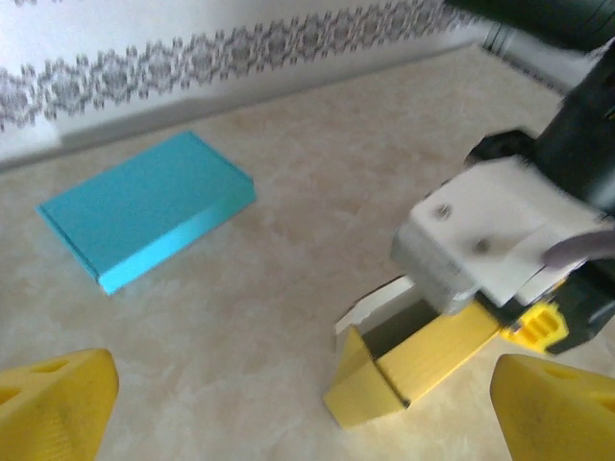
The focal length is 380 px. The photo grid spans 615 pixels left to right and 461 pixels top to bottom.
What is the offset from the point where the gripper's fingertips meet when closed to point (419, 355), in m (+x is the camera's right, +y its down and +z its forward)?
(0.067, 0.035, 0.121)

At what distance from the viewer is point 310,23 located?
1.893 feet

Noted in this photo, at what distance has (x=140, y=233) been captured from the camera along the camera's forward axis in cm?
38.7

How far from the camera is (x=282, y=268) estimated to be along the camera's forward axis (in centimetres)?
40.8

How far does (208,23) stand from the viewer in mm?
503

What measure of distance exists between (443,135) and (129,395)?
0.529 meters

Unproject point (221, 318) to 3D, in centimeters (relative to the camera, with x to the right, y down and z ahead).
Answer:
(-7.7, 8.2, 36.8)

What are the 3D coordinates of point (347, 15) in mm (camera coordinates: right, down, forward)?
(74, -348, 600)

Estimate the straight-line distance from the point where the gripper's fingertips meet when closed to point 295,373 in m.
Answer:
0.262

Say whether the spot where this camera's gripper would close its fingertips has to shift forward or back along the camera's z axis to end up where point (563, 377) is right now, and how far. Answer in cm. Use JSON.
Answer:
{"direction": "back", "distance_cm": 1.7}

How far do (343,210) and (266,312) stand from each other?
0.165 m

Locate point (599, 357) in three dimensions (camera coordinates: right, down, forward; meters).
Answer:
(0.291, 0.121, 0.365)

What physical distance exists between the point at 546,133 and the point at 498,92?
0.578 m

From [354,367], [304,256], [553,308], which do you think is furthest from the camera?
[304,256]

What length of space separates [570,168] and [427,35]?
66.0 cm

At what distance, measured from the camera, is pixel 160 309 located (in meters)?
0.369

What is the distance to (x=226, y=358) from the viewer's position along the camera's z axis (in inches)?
13.54

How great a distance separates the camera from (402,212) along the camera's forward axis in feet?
1.542

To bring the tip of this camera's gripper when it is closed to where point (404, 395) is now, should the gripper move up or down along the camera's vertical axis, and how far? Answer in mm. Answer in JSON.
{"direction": "down", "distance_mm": 53}

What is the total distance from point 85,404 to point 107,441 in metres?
0.271

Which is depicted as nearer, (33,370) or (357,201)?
(33,370)

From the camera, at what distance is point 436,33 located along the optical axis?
0.721 metres

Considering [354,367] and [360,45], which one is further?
[360,45]

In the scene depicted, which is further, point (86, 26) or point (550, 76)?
point (550, 76)

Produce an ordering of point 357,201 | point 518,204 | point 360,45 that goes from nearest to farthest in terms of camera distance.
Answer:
point 518,204, point 357,201, point 360,45

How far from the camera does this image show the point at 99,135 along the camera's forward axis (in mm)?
531

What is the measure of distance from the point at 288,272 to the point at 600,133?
29.9cm
